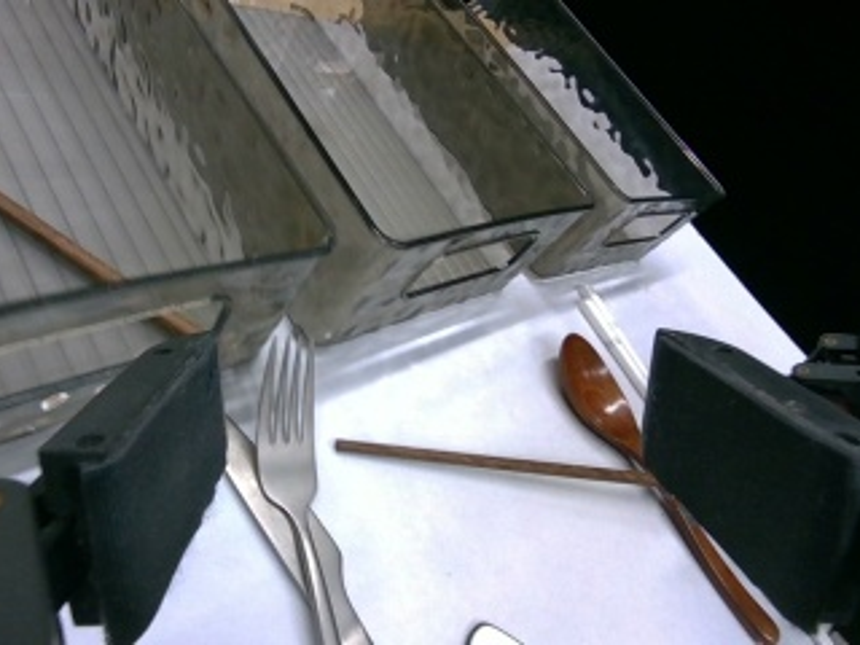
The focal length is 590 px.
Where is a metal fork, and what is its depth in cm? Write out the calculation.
Location: (283, 434)
Edge pixels: (265, 489), (316, 484)
Apparent span = √((316 − 265)² + (489 − 484)²) = 51 px
Real span ≈ 2.0 cm
Distance from the camera = focal length × real span / apparent span = 590 × 2.0 / 51 = 23.1 cm
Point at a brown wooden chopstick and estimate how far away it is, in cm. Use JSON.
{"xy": [614, 477], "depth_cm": 29.5}
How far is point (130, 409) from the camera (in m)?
0.072
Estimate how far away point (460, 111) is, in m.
0.355
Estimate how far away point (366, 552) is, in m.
0.219
